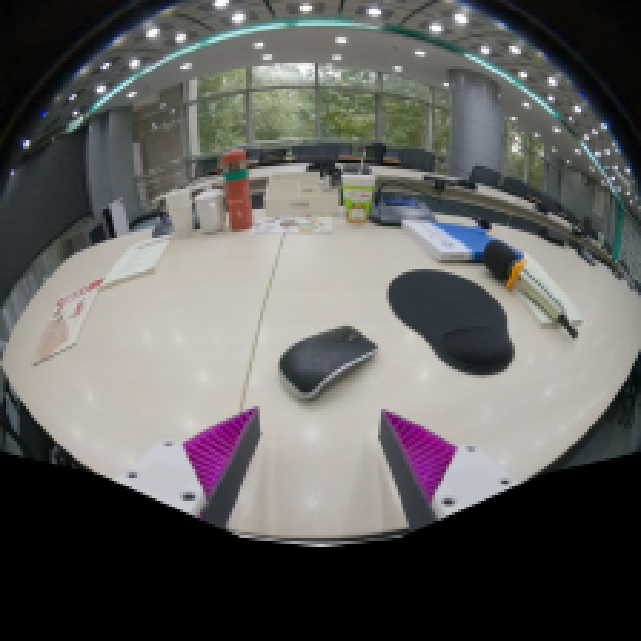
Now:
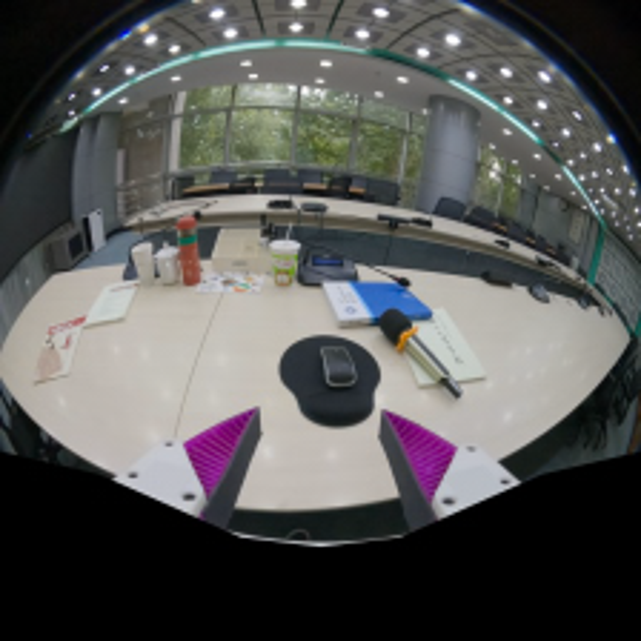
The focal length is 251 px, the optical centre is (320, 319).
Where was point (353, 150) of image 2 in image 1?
[379, 124]
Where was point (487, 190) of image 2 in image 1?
[512, 164]
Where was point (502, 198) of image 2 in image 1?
[527, 172]
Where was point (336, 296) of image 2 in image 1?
[424, 232]
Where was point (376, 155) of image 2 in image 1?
[399, 131]
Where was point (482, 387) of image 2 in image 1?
[584, 330]
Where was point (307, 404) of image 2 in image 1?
[444, 347]
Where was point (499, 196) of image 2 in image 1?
[525, 169]
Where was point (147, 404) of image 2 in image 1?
[188, 369]
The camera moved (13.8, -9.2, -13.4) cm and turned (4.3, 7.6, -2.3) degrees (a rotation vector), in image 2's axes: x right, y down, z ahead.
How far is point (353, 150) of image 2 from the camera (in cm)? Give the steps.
Same point in image 1: (379, 124)
Lens distortion: too large to triangulate
Depth by eye: about 448.2 cm
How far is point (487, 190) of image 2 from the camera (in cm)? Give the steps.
Same point in image 1: (512, 164)
Lens distortion: too large to triangulate
Depth by eye: about 499.4 cm
